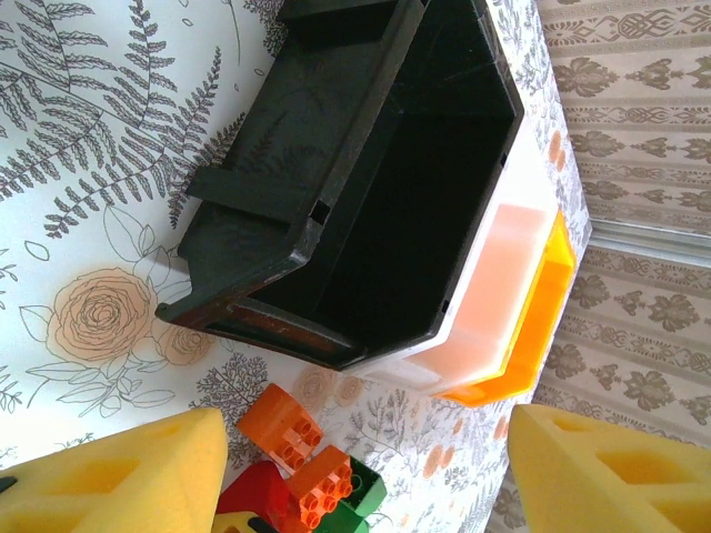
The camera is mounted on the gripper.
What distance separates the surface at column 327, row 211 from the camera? Somewhere near 143 mm.
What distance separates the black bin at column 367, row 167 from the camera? Somewhere near 271 mm.
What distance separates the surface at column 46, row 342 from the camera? Somewhere near 159 mm.
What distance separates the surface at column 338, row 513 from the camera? Somewhere near 314 mm.
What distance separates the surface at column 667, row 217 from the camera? Somewhere near 710 mm.
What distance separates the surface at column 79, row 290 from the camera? Somewhere near 164 mm.
